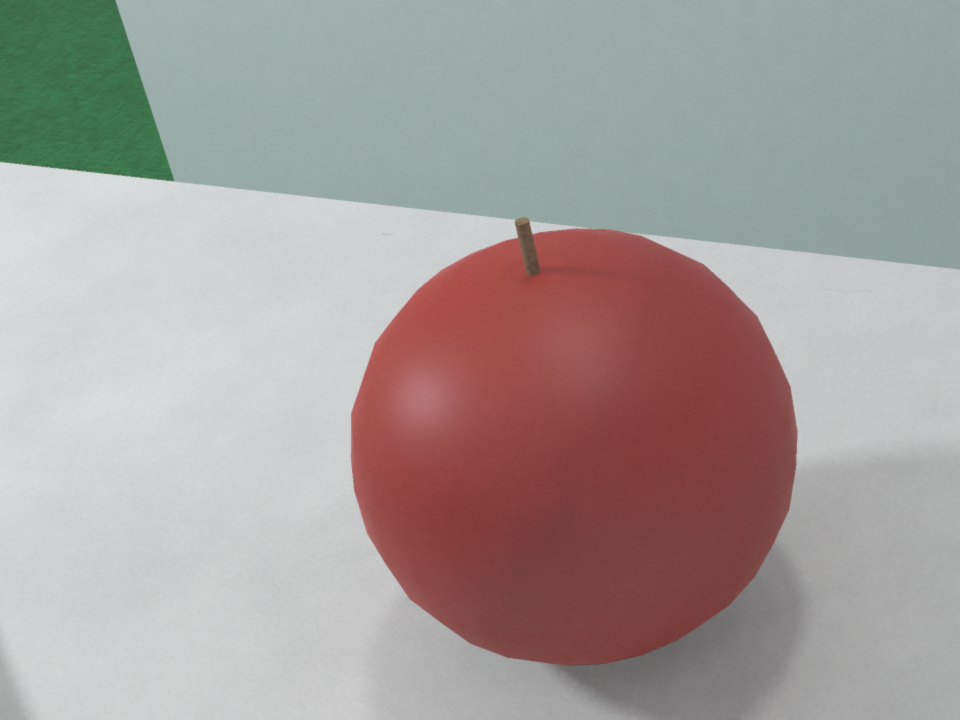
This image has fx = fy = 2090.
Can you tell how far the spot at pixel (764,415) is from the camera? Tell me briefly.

Estimated at 35 cm.

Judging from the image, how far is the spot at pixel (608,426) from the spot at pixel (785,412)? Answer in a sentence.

I get 4 cm.

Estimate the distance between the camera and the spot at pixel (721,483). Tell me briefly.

Estimated at 35 cm.

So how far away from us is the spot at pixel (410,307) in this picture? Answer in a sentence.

I'd say 37 cm.

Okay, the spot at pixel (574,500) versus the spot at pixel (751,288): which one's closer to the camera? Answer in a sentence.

The spot at pixel (574,500) is closest.

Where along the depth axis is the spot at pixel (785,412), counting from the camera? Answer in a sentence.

I'd estimate 36 cm.

